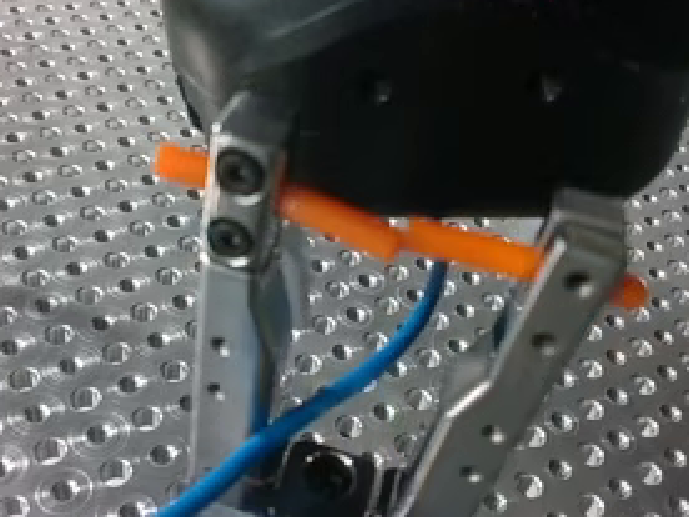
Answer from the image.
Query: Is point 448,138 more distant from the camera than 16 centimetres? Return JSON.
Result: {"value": false}
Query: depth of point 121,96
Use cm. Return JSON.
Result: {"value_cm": 36.3}
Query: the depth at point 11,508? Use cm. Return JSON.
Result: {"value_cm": 20.7}
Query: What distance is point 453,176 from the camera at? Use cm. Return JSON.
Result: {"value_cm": 8.9}
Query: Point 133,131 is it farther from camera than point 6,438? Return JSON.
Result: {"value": true}
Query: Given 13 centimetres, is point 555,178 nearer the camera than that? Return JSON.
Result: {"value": true}
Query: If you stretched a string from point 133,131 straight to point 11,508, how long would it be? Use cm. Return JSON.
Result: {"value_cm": 18.6}
